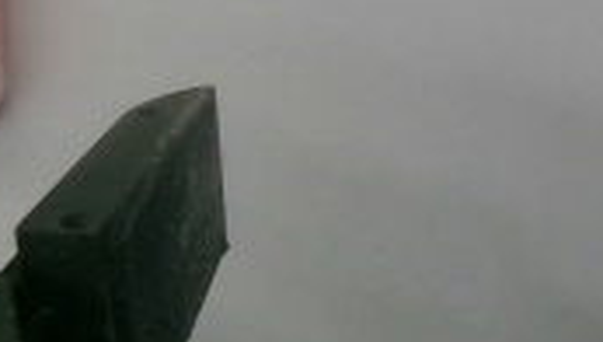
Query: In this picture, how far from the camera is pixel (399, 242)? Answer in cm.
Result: It's 13.2 centimetres away.
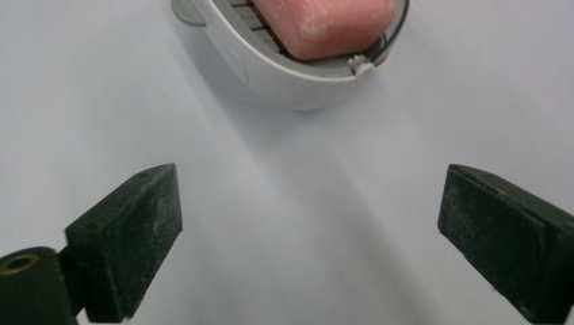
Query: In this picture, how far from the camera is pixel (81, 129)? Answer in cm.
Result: It's 17.9 centimetres away.
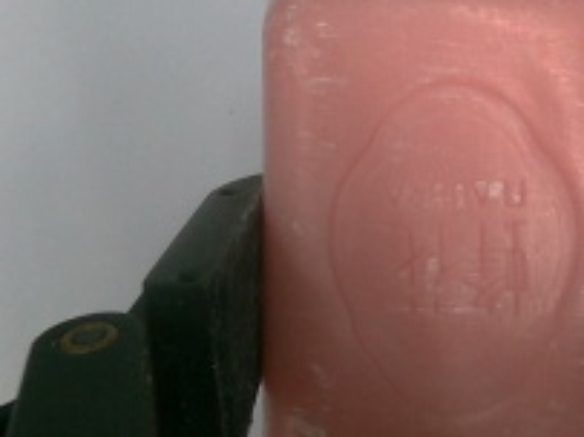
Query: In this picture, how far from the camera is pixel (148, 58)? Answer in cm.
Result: It's 18.7 centimetres away.
